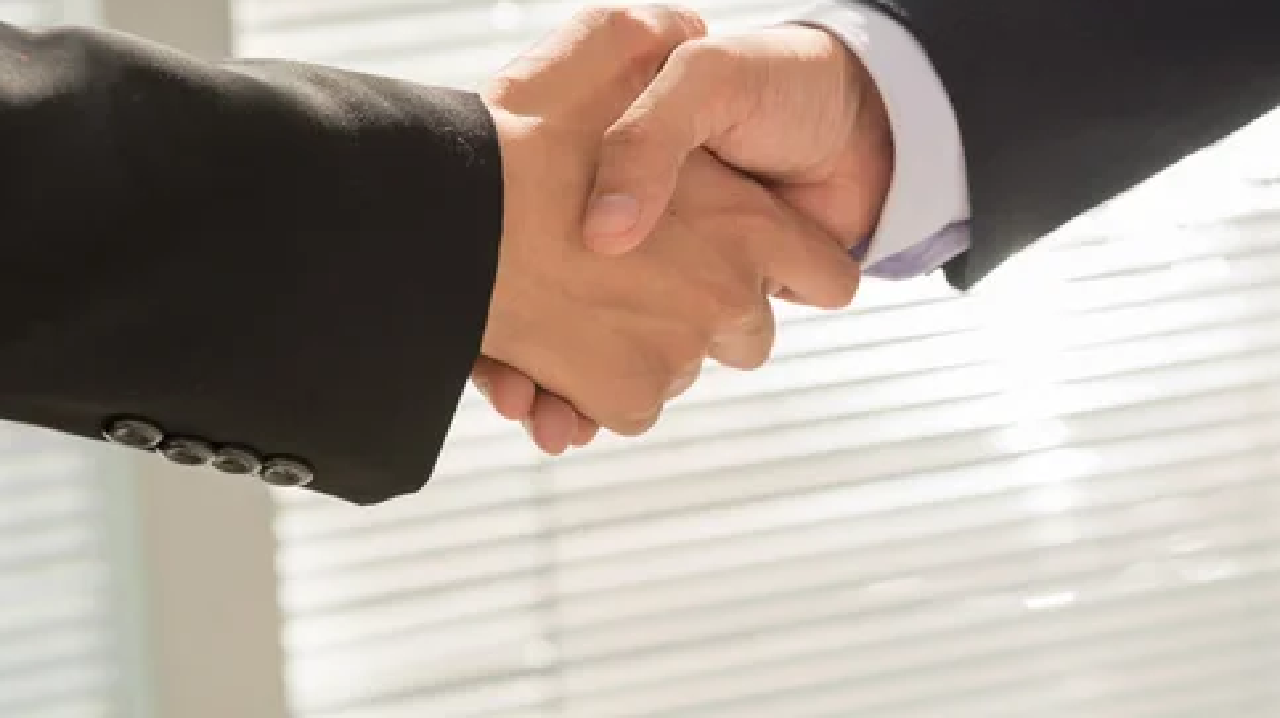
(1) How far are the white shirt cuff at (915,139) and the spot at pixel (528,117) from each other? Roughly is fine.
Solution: ~12 cm
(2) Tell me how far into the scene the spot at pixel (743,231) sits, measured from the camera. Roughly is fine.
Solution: ~112 cm
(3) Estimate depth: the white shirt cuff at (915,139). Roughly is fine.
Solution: ~109 cm
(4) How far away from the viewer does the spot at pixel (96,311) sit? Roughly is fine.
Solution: ~96 cm
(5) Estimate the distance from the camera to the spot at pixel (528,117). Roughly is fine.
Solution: ~108 cm
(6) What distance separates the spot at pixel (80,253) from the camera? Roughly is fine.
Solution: ~95 cm
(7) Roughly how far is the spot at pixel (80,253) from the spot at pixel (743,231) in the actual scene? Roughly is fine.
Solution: ~25 cm
